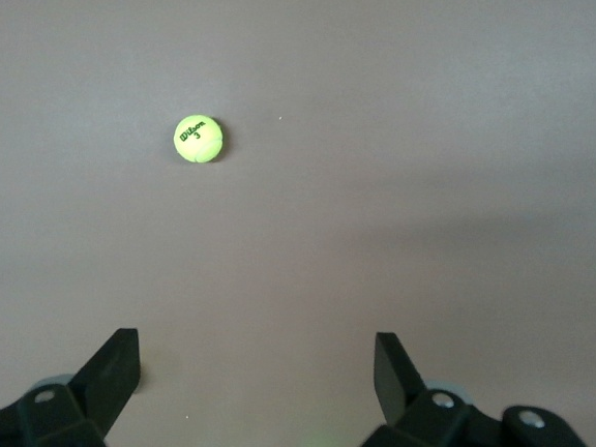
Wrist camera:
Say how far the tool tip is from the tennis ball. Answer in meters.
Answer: 0.437m
